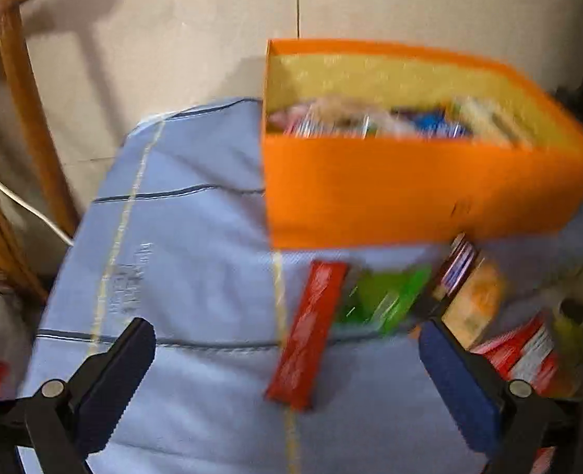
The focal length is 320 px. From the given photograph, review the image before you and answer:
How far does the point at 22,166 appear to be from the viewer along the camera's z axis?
48.3cm

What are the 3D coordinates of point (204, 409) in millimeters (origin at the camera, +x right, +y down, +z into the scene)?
(-59, 119, 192)

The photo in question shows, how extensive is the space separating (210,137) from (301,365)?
0.987 feet

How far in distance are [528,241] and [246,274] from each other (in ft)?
0.948

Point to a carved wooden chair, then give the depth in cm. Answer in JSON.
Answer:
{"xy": [29, 96], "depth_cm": 24.3}

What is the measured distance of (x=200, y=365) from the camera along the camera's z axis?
0.701 feet

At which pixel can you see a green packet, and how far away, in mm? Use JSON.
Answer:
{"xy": [382, 300], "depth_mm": 213}

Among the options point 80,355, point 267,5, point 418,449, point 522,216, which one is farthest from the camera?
point 267,5

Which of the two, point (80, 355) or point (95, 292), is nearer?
point (80, 355)

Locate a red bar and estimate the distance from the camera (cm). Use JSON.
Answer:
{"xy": [309, 331], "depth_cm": 22.1}

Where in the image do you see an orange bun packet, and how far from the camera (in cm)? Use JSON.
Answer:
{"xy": [472, 300], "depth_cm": 22.0}

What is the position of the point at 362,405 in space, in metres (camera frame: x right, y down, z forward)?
(0.049, 0.115, 0.194)

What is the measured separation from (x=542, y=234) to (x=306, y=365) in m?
0.288

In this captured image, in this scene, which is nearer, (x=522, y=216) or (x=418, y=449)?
(x=418, y=449)

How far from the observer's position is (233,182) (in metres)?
0.332

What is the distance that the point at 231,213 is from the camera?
303mm

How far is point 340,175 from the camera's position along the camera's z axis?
21.0cm

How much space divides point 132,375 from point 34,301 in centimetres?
59.7

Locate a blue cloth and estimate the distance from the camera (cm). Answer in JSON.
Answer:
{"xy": [187, 253], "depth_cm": 27.4}

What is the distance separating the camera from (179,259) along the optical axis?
0.270 m

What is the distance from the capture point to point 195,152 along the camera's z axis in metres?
0.368

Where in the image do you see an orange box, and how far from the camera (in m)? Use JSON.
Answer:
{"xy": [421, 196], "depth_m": 0.225}

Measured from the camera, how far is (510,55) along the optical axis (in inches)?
13.55
